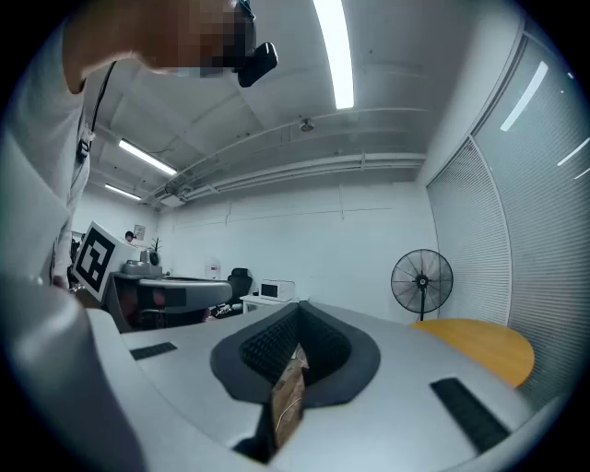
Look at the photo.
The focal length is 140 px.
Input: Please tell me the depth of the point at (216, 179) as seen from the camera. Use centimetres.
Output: 307.8 cm
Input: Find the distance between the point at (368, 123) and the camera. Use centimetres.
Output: 181.6 cm
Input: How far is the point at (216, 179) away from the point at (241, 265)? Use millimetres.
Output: 2244 mm
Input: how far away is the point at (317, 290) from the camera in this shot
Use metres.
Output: 2.111 m
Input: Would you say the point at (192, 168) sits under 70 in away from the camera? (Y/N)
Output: N
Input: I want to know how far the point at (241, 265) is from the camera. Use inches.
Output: 103.1 in
